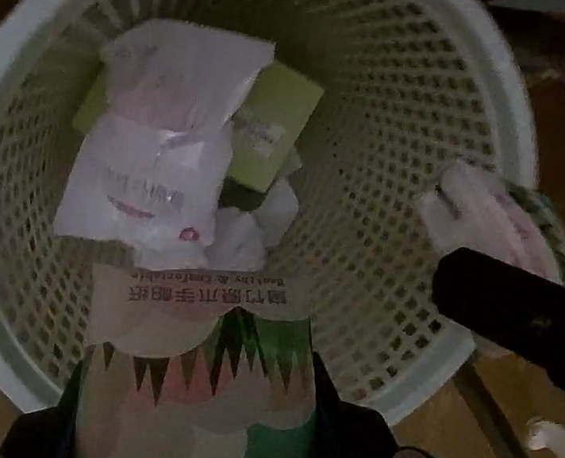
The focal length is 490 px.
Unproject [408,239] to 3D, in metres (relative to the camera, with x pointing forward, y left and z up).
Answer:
(0.284, -0.075, -0.006)

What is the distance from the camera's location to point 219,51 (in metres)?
0.22

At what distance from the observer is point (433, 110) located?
0.24 meters

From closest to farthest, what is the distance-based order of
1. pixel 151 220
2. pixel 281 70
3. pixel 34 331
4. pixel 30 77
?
pixel 30 77 < pixel 34 331 < pixel 151 220 < pixel 281 70

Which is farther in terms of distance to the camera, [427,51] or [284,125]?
[284,125]

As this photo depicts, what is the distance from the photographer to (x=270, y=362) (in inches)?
3.86

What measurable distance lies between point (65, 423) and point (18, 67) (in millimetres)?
107

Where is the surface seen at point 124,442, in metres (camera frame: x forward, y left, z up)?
(0.083, 0.029, -0.041)

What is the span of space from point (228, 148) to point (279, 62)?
0.09 meters

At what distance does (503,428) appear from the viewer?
0.38 meters

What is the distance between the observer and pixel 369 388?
25.2cm

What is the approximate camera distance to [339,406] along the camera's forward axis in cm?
9.5

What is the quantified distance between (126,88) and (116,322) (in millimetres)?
159

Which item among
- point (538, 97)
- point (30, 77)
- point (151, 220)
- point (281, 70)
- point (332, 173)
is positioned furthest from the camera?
point (538, 97)

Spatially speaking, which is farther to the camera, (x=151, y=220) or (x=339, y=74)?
(x=339, y=74)

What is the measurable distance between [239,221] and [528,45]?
296mm

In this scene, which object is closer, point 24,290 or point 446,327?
point 24,290

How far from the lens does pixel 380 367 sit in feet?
0.85

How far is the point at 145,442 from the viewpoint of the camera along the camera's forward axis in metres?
0.08

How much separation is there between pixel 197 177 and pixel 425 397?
166mm

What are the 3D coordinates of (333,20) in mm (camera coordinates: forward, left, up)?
(242, -30, 110)

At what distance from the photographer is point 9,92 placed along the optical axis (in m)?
0.13

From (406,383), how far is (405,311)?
0.04m
